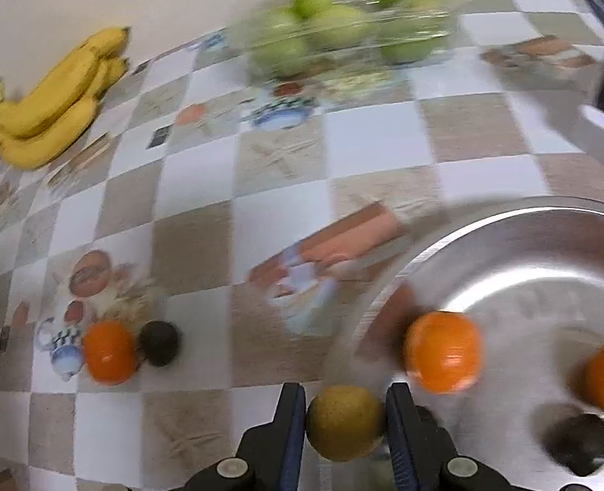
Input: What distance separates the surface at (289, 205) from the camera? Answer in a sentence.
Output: The surface at (289, 205) has a depth from the camera of 24.5 cm.
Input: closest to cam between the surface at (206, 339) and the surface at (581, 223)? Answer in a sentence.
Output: Between the surface at (581, 223) and the surface at (206, 339), the nearer to the camera turns out to be the surface at (581, 223).
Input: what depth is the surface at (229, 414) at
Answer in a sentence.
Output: The surface at (229, 414) has a depth from the camera of 19.7 cm.
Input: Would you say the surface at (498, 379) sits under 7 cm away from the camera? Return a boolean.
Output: false
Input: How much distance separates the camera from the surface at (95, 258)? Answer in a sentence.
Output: From where the picture was taken, the surface at (95, 258) is about 28.4 cm away.
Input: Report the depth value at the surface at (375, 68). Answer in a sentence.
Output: The depth of the surface at (375, 68) is 28.5 cm.
